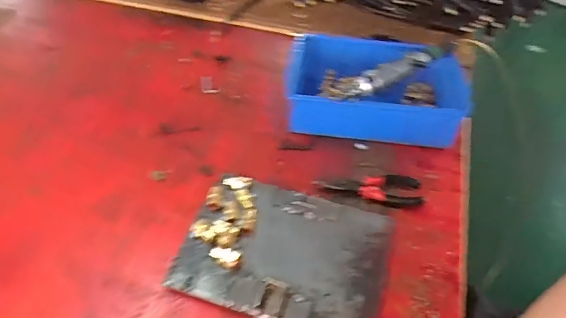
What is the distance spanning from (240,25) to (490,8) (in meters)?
0.566

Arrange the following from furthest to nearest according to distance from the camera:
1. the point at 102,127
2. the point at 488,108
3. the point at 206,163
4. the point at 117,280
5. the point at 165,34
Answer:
the point at 488,108, the point at 165,34, the point at 102,127, the point at 206,163, the point at 117,280

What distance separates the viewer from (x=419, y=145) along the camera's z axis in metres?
0.720

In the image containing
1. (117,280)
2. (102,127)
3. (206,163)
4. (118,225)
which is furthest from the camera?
(102,127)

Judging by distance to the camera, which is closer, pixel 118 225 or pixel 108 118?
pixel 118 225

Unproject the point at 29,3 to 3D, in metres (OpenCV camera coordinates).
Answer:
(-0.615, -0.378, 1.043)

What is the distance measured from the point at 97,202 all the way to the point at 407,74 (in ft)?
1.732

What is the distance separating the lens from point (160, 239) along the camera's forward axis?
58.1cm

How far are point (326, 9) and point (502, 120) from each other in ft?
4.530

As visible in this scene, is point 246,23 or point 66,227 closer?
point 66,227

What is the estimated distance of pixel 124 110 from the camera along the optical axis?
79.0 centimetres

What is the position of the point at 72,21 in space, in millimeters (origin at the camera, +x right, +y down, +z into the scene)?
(-504, -330, 1028)

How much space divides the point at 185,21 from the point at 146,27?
89 mm

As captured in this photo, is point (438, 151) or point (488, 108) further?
point (488, 108)

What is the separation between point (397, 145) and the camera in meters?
0.721

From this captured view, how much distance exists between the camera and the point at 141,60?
90.6cm

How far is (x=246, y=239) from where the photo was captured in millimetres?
557

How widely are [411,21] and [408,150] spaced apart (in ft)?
1.283

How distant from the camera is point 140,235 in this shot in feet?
1.924

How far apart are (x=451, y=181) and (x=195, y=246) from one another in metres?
0.408

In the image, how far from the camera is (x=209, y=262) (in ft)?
1.763

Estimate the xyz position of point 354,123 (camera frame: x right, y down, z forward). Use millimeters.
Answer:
(116, -58, 702)

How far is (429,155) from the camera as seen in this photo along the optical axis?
0.717 meters
